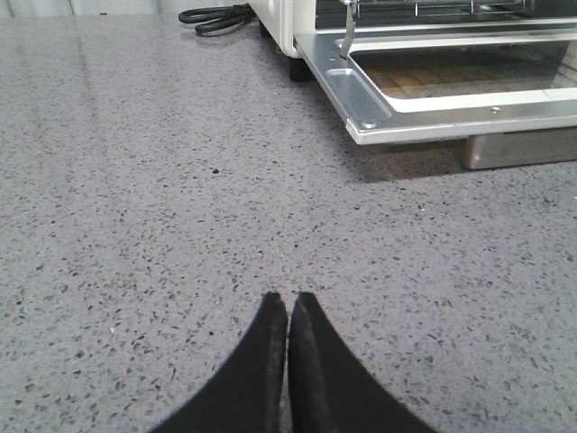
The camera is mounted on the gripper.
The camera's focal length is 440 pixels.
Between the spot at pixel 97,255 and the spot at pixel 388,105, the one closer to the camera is the spot at pixel 97,255.
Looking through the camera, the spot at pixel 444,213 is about 22.6 cm away.
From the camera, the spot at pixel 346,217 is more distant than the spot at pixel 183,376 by 7.1 cm.
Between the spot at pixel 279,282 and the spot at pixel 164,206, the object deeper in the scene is the spot at pixel 164,206.
